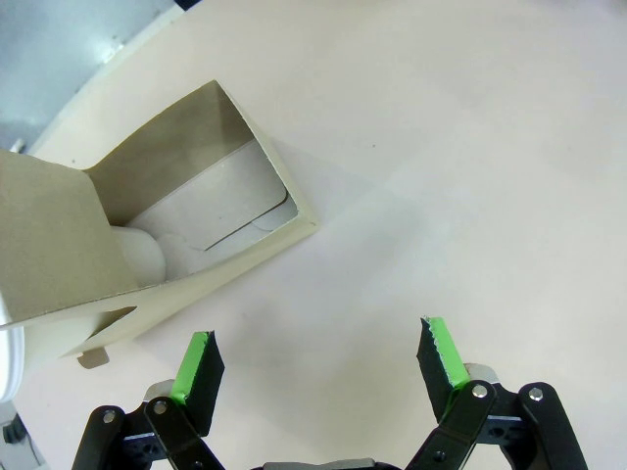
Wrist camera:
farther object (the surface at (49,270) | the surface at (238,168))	The surface at (238,168).
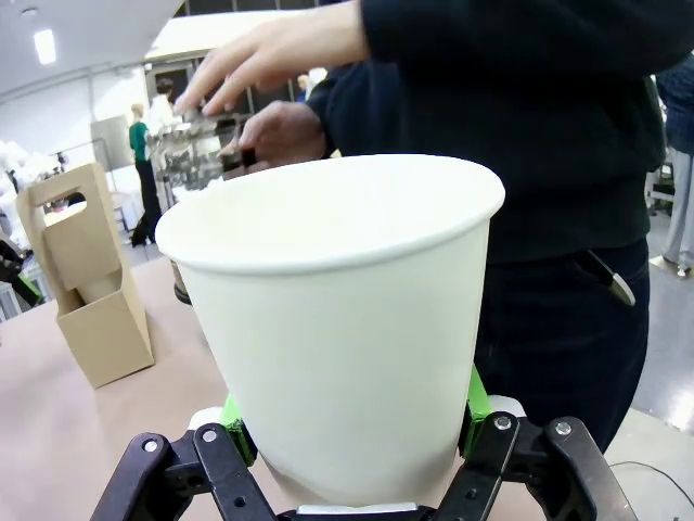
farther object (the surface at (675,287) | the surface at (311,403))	The surface at (675,287).
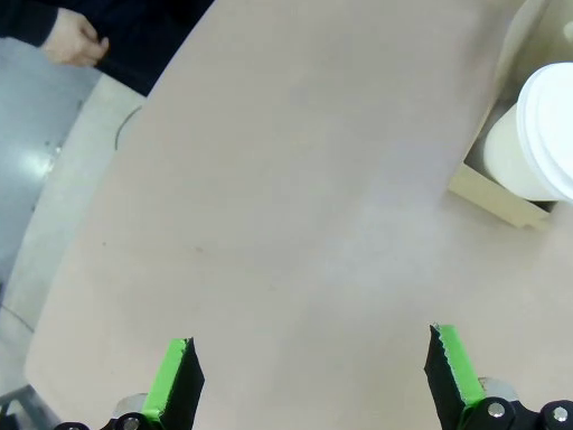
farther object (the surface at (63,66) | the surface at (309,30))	The surface at (63,66).
